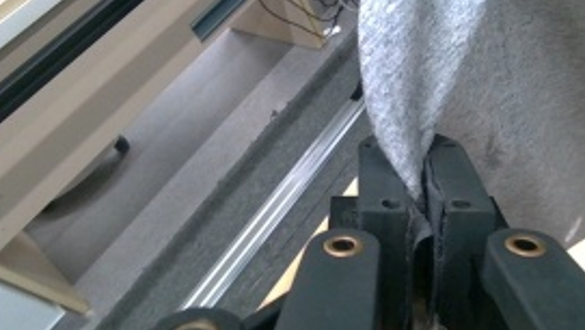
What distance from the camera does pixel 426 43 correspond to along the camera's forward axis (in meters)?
0.099

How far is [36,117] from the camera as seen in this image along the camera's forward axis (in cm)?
120.4

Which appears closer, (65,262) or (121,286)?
(121,286)

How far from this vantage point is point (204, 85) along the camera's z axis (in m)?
1.891

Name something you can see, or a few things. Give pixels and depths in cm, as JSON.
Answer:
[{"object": "fabric", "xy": [484, 48], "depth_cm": 11.6}]

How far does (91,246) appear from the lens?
5.290ft

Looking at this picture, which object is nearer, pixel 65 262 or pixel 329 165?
pixel 329 165

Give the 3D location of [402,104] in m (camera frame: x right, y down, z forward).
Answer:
(0.023, -0.013, 0.095)

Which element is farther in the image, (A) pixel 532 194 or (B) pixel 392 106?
(A) pixel 532 194

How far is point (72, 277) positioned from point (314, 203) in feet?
2.658

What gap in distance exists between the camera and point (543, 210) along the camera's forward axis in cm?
17.8

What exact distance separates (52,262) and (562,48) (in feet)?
5.774

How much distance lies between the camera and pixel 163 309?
1333 mm

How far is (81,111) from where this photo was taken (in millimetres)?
1266

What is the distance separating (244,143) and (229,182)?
0.150 m

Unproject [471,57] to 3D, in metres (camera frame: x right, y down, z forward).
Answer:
(0.046, -0.027, 0.113)

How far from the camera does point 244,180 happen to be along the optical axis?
1.484m

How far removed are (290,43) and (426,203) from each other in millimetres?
1788
